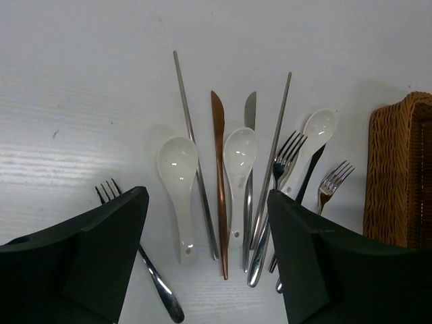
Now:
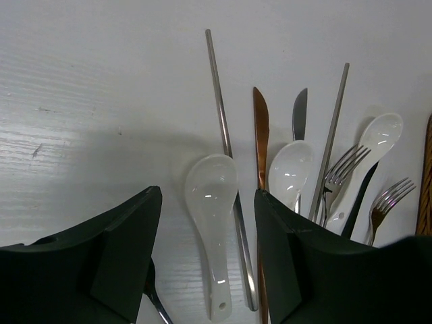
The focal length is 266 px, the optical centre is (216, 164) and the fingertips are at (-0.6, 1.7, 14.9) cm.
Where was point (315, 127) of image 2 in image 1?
[264, 120]
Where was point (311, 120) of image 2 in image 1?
[260, 115]
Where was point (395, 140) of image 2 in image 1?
[333, 131]
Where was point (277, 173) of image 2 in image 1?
[230, 152]
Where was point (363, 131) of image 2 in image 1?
[305, 123]
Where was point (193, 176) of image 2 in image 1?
[163, 151]
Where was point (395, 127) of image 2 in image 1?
[331, 120]
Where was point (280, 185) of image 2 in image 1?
[234, 161]
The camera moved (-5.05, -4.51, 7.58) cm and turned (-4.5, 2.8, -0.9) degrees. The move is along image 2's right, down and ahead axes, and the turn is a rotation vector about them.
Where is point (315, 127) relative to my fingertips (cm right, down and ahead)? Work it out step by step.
Same point in image 1: (264, 120)
Lens distortion: small
Without the rotation = (264, 120) rotated by (4.5, -2.8, 0.9) degrees = (252, 99)
Shift in x = 252 - 315 = -63 px
Pixels from centre = 252 - 216 = 36 px
Depth = (focal length * move right - pixels from centre * move ahead) / shift = (266 * (-5.05) - 36 * 7.58) / (-63) = (-1343.3 - 272.88) / (-63) = -1616.18 / (-63) = 25.7 cm
Right of the camera = (x - centre x) * depth / focal length = (315 - 216) * 25.7 / 266 = 9.6 cm
Down from the camera = (y - centre y) * depth / focal length = (127 - 164) * 25.7 / 266 = -3.6 cm
Offset = (right, down, depth) - fingertips = (9.6, -3.6, 25.7) - (-0.6, 1.7, 14.9) = (10.2, -5.3, 10.8) cm
Would the fingertips close on that exact spot? no
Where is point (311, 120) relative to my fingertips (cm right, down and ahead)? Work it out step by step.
Same point in image 1: (260, 115)
Lens distortion: small
Without the rotation = (260, 115) rotated by (4.5, -2.8, 0.9) degrees = (248, 94)
Shift in x = 248 - 311 = -63 px
Pixels from centre = 248 - 216 = 32 px
Depth = (focal length * move right - pixels from centre * move ahead) / shift = (266 * (-5.05) - 32 * 7.58) / (-63) = (-1343.3 - 242.56) / (-63) = -1585.86 / (-63) = 25.2 cm
Right of the camera = (x - centre x) * depth / focal length = (311 - 216) * 25.2 / 266 = 9.0 cm
Down from the camera = (y - centre y) * depth / focal length = (120 - 164) * 25.2 / 266 = -4.2 cm
Offset = (right, down, depth) - fingertips = (9.0, -4.2, 25.2) - (-0.6, 1.7, 14.9) = (9.6, -5.9, 10.3) cm
Would the fingertips close on that exact spot? no
